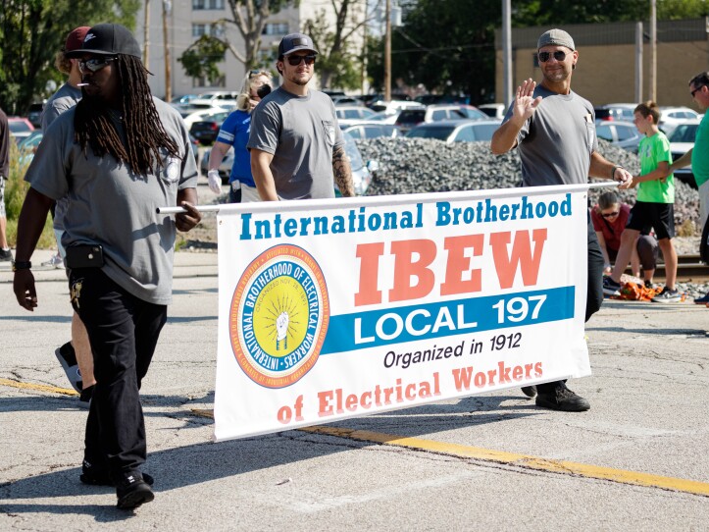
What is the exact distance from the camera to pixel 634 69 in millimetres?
62482

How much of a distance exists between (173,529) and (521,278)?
2.47 metres

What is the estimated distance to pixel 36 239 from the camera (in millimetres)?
5012

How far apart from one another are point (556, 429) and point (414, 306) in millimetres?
1069

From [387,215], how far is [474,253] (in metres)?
0.63

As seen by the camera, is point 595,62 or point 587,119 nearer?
point 587,119

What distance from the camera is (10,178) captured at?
54.5ft

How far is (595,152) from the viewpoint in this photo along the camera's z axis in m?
6.92

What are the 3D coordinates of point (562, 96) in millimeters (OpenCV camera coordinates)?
(1168, -951, 6578)

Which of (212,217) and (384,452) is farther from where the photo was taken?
(212,217)

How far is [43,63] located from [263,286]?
2051 inches

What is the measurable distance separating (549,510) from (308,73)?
305cm

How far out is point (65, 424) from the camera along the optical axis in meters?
6.30

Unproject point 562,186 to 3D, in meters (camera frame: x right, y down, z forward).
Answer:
(1.12, -0.42, 6.28)

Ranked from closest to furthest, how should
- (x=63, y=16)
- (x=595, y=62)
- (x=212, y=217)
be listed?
(x=212, y=217) < (x=63, y=16) < (x=595, y=62)

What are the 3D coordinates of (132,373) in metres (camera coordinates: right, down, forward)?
(-0.92, 0.44, 4.88)

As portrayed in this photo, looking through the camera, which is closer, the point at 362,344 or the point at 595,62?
the point at 362,344

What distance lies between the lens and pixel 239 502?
4.93 m

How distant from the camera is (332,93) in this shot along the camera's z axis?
62.6m

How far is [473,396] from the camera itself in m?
6.47

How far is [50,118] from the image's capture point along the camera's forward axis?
663 centimetres

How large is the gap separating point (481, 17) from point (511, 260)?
69187 millimetres

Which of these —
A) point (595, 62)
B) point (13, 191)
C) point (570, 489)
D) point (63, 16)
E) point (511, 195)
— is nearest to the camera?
point (570, 489)
